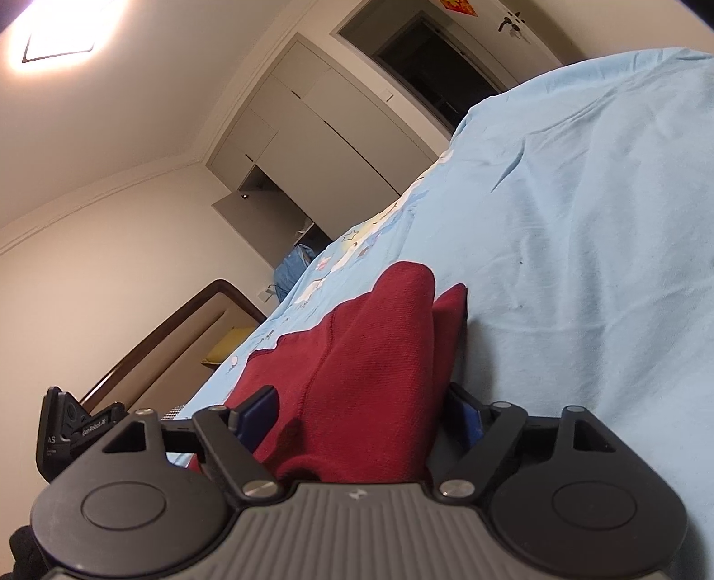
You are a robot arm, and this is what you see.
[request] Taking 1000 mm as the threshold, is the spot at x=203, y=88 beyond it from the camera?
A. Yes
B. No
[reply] A
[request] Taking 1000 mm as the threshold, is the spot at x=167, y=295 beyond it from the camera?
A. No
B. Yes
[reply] B
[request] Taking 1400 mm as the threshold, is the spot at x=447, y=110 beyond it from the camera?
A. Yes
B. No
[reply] A
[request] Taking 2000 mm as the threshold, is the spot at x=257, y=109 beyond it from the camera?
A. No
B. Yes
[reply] B
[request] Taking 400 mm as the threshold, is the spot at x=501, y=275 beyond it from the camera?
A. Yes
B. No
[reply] B
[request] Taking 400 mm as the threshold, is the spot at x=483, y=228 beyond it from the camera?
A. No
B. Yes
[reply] A
